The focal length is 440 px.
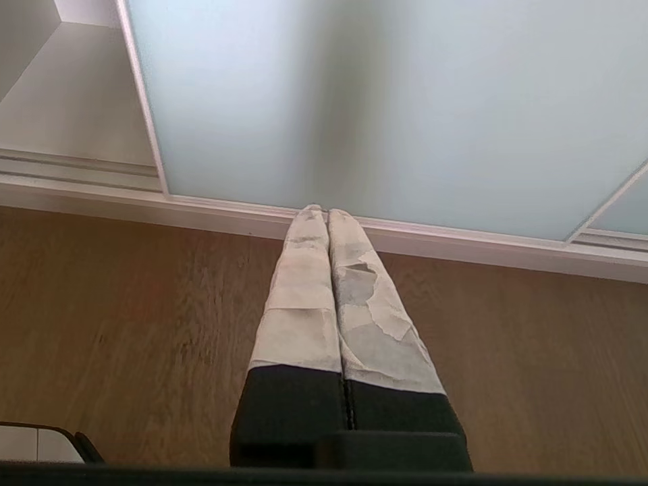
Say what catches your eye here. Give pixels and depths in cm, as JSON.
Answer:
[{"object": "floor", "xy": [52, 316], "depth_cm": 73.2}]

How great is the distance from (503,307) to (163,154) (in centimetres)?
71.3

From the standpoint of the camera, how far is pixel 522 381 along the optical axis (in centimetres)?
81.8

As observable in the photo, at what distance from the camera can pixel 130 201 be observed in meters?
0.820

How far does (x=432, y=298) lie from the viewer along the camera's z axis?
34.53 inches

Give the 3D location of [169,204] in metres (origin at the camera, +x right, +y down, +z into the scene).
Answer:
(-0.301, -0.075, 0.822)

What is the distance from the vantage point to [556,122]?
26.08 inches

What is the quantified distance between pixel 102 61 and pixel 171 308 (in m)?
0.674

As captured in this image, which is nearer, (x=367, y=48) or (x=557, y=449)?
(x=367, y=48)

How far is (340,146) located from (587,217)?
0.495 meters

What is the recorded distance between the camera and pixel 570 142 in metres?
0.692

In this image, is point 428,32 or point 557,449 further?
point 557,449

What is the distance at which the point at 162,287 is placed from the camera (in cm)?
79.9

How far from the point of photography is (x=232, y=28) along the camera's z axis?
55.4 cm

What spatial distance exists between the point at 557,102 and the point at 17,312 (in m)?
0.934

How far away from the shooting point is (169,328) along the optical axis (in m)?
0.757

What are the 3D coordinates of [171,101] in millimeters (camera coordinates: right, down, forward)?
(-235, -217, 647)

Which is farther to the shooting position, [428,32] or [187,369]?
[187,369]
